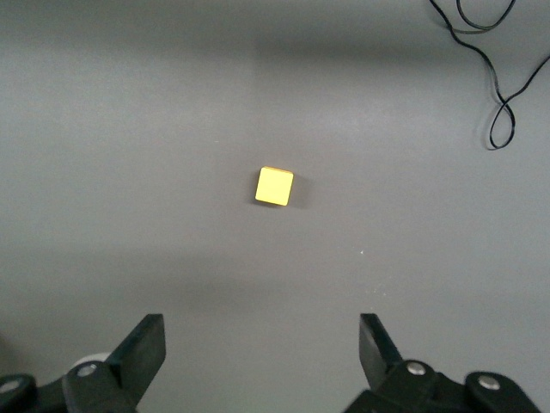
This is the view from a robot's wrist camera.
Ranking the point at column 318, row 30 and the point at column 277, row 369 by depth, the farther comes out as the point at column 277, row 369.
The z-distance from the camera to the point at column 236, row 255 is 58.0 cm.
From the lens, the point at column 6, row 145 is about 56.3 cm away.
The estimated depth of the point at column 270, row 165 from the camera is 55.7 cm.
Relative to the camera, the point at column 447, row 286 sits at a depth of 57.9 cm.
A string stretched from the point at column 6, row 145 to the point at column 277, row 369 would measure 61.5 cm.
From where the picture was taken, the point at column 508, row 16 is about 51.9 cm away.
